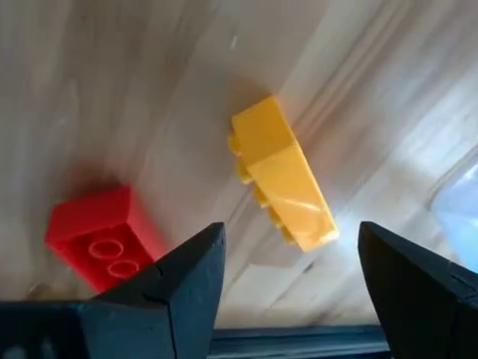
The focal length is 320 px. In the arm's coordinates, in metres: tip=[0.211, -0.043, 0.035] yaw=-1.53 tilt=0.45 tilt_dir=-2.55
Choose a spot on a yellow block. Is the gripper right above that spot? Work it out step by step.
Yellow block: at (284, 183)
Going straight down, the gripper lands at: (279, 195)
Offset right in the image ≈ 0.002 m
Offset up in the image ≈ 0.005 m
Image right, in the arm's axes = (cos(yaw), sin(yaw)) = (cos(-1.53), sin(-1.53)) = (0.041, -0.999)
Image up, in the arm's axes = (-sin(yaw), cos(yaw)) = (0.999, 0.041)
Move = offset right × image right + offset up × image up = 0.002 × (0.041, -0.999) + 0.005 × (0.999, 0.041) = (0.005, -0.002) m
Target = tip + move = (0.211, -0.043) + (0.005, -0.002) = (0.216, -0.045) m
Distance to move = √(0.005² + (-0.002)²) = 0.005 m
Lined up (within 0.02 m)? 0.005 < 0.02, so yes
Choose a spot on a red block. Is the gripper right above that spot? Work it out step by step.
Red block: at (100, 240)
Going straight down, the gripper lands at: (279, 195)
Offset right in the image ≈ -0.071 m
Offset up in the image ≈ -0.016 m
Image right, in the arm's axes = (cos(yaw), sin(yaw)) = (cos(-1.53), sin(-1.53)) = (0.041, -0.999)
Image up, in the arm's axes = (-sin(yaw), cos(yaw)) = (0.999, 0.041)
Move = offset right × image right + offset up × image up = -0.071 × (0.041, -0.999) + (-0.016) × (0.999, 0.041) = (-0.019, 0.070) m
Target = tip + move = (0.211, -0.043) + (-0.019, 0.070) = (0.192, 0.027) m
Distance to move = √((-0.019)² + 0.070²) = 0.073 m
Lined up (within 0.02 m)? 0.073 ≥ 0.02, so no
